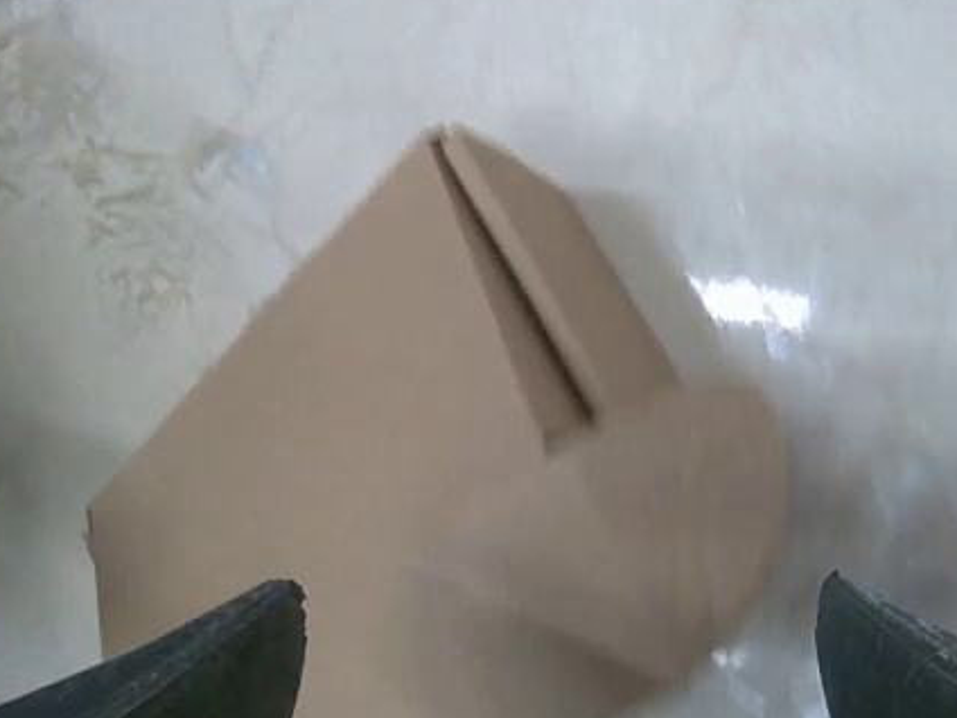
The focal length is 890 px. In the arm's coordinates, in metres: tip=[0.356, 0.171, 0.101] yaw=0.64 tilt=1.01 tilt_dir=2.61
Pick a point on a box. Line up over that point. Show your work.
Box: at (459, 333)
Spot straight below the gripper: (597, 588)
Offset right in the picture ≈ -0.038 m
Offset up in the picture ≈ 0.052 m
Picture right, in the arm's axes = (cos(yaw), sin(yaw)) = (cos(0.64), sin(0.64)) = (0.802, 0.597)
Picture up, in the arm's axes = (-sin(yaw), cos(yaw)) = (-0.597, 0.802)
Move = offset right · picture right + offset up · picture up = -0.038 · (0.802, 0.597) + 0.052 · (-0.597, 0.802) = (-0.062, 0.019) m
New position = tip + move = (0.356, 0.171) + (-0.062, 0.019) = (0.294, 0.190) m
Distance to move = √((-0.062)² + 0.019²) = 0.065 m
Lined up to begin with (within 0.02 m)? 0.065 ≥ 0.02, so no
